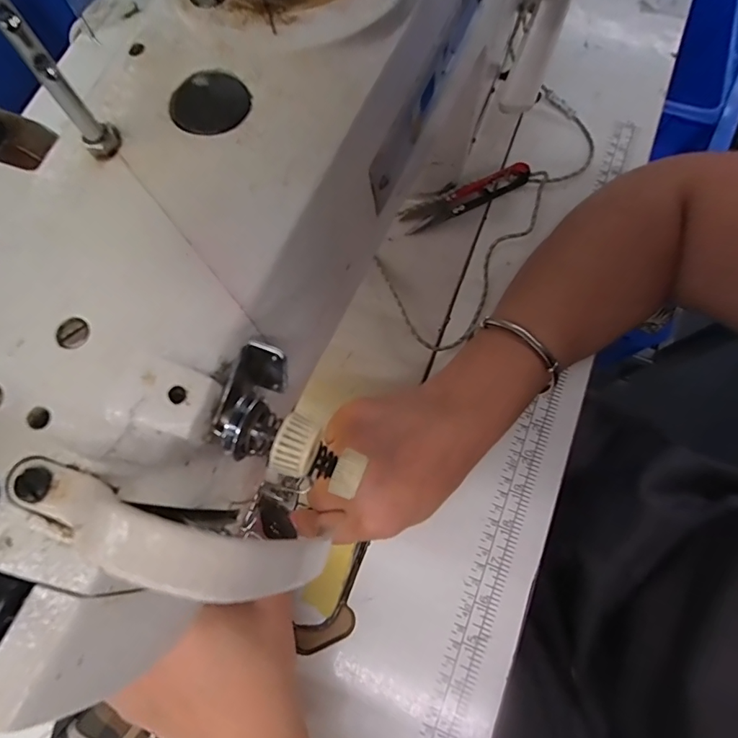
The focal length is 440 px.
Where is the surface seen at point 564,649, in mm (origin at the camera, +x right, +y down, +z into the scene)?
(159, 229, 358)

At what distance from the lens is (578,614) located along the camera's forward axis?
367mm

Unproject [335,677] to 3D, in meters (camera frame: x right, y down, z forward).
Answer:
(-0.021, 0.195, 0.274)

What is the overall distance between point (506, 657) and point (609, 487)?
18.9cm

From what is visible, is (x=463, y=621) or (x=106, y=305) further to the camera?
(x=463, y=621)

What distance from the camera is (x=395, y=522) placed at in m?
0.24

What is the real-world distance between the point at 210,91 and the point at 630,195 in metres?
0.28

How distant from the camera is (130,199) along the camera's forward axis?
0.11 meters

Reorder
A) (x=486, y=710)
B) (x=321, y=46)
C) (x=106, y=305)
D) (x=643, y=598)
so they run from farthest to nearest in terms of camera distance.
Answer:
(x=643, y=598) > (x=486, y=710) > (x=321, y=46) > (x=106, y=305)

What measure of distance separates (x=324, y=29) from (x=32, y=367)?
0.385ft

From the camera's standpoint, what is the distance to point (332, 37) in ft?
0.41

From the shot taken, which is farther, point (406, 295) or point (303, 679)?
point (406, 295)

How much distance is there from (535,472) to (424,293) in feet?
0.51

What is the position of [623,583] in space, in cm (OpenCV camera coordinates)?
(20.9, 17.6, 36.2)

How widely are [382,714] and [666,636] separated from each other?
226 mm

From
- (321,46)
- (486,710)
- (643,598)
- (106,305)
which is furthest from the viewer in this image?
(643,598)

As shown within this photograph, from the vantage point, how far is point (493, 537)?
297 millimetres

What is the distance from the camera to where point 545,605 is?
1.234 feet

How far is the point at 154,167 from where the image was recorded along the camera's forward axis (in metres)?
0.11

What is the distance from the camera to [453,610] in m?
0.29

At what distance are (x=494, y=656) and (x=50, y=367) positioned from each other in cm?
29.8

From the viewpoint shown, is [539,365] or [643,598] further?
[643,598]

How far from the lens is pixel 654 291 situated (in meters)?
0.28
